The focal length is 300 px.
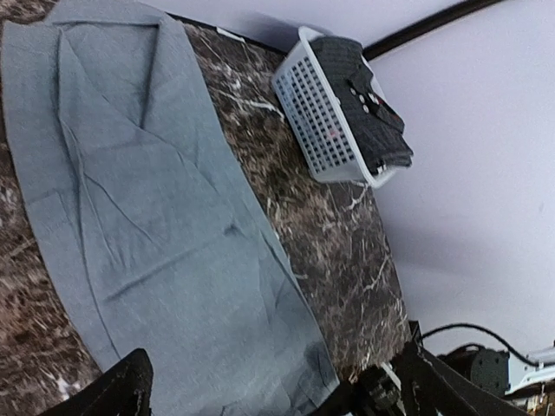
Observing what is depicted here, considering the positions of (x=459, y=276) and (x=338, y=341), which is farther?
(x=459, y=276)

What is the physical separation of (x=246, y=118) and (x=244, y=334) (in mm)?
278

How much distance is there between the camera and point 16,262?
156 mm

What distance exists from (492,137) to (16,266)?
825mm

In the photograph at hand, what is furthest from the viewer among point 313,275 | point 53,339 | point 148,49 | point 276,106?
point 276,106

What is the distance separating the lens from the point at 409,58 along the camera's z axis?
632mm

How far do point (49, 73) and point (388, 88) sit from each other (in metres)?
0.73

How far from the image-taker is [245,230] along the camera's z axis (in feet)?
1.06

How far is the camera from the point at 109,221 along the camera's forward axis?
0.21 m

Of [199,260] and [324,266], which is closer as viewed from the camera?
[199,260]

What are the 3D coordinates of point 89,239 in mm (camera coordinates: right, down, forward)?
(-136, 23, 196)

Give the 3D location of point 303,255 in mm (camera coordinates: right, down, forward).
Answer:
(47, 64, 411)

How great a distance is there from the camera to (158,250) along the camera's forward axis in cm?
23.8

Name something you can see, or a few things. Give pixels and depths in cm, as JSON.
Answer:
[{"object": "shirt", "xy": [147, 217], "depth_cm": 23.9}]

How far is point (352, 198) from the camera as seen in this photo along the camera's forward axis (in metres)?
0.58

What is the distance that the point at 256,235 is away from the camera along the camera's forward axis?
335mm

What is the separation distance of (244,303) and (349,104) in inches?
14.62

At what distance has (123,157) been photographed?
23.6 cm
